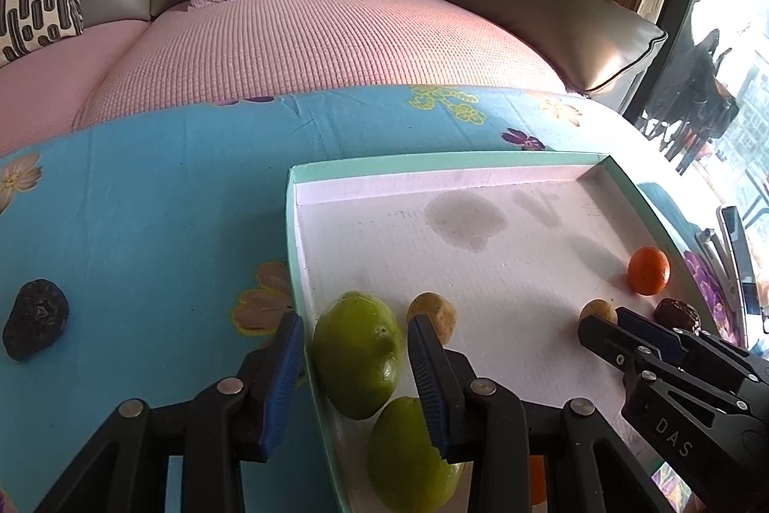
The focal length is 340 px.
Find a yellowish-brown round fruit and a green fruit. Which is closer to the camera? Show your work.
Yellowish-brown round fruit: pixel (446, 313), depth ~ 15.0 cm
Green fruit: pixel (357, 338), depth ~ 12.2 cm
Compare the depths: 12.2 < 15.0
Closer to the camera: green fruit
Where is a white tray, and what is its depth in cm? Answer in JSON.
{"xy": [520, 238], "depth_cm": 20.9}
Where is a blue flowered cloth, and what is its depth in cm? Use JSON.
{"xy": [154, 218], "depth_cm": 19.1}
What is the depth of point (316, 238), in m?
0.194
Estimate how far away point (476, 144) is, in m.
0.269
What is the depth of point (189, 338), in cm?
15.0
